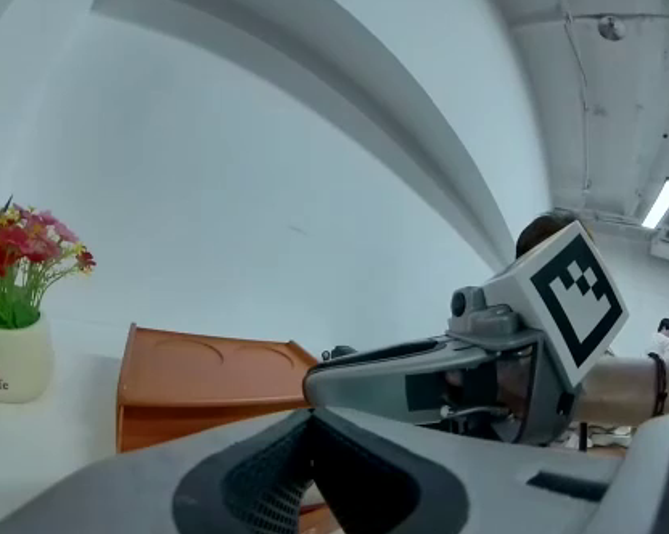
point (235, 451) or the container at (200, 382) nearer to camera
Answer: point (235, 451)
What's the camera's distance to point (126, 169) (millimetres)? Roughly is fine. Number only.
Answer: 323
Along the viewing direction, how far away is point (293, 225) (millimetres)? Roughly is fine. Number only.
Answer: 566
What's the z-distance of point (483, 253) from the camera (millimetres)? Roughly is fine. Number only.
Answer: 1475
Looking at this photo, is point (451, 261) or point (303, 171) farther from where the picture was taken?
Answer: point (451, 261)
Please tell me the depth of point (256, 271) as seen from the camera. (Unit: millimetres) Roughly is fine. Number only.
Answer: 518
